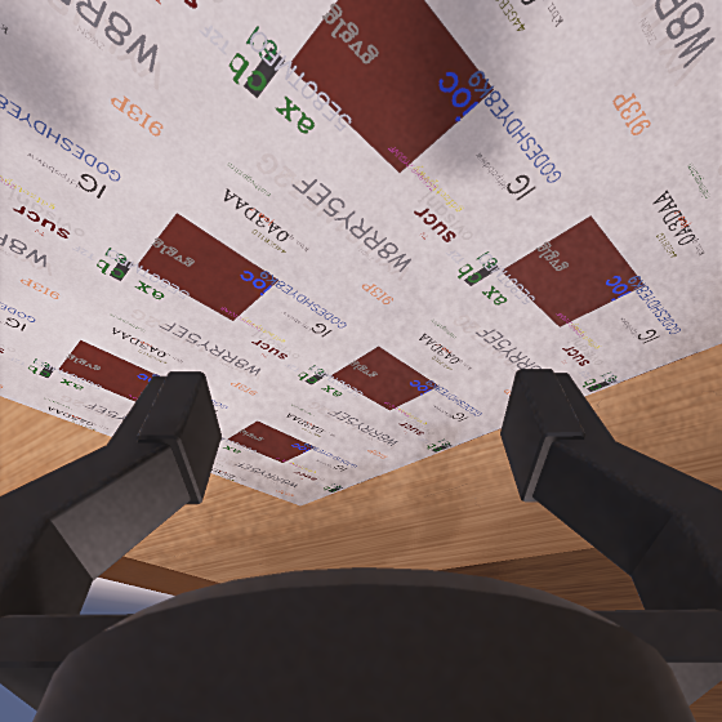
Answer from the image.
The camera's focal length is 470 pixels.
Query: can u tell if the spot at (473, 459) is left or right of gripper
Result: Right for the spot at (473, 459).
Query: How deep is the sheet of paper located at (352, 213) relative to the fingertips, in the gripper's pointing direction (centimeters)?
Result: Roughly 3 centimeters.
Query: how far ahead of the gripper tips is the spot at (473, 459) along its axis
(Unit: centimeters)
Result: It's 6 centimeters.
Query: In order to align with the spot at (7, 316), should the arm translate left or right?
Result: Left, judging by the image.
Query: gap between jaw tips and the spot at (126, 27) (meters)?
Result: Close to 0.08 meters.
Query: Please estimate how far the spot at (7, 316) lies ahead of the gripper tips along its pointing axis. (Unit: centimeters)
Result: Around 5 centimeters to go.
